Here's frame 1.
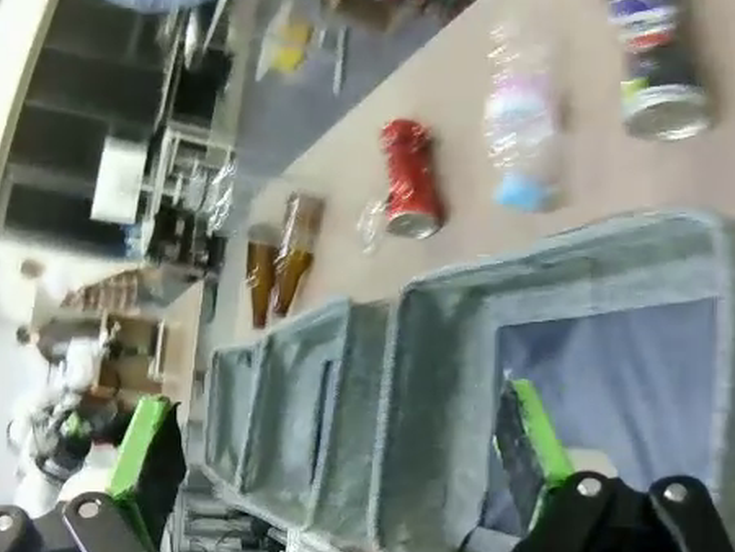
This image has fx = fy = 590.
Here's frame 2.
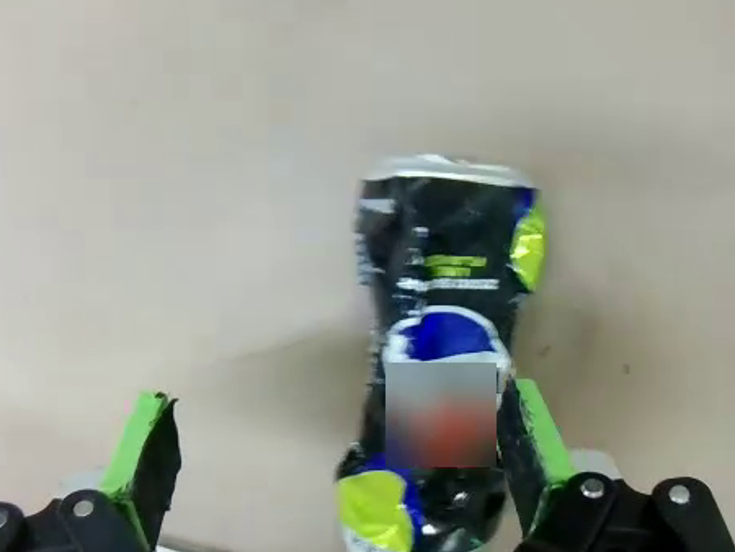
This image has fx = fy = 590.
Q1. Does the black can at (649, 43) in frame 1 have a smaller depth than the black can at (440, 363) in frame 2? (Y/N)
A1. N.

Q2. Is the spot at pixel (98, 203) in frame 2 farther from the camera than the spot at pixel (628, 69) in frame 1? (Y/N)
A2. N.

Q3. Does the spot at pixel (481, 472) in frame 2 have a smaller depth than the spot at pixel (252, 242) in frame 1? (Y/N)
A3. Y.

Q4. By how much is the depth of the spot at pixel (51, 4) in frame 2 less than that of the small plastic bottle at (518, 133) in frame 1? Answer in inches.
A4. 7.5

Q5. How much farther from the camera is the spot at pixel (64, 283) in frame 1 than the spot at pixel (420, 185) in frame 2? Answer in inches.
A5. 194.4

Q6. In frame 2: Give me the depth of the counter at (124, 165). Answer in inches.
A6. 9.3

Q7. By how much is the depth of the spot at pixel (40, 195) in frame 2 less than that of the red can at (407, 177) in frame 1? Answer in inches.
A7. 13.4

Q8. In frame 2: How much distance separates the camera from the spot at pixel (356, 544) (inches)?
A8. 7.2

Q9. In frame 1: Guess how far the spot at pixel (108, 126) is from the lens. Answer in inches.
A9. 204.0

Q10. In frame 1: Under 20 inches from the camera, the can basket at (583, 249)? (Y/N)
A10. Y.

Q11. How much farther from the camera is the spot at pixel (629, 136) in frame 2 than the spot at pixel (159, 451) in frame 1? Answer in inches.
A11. 3.5

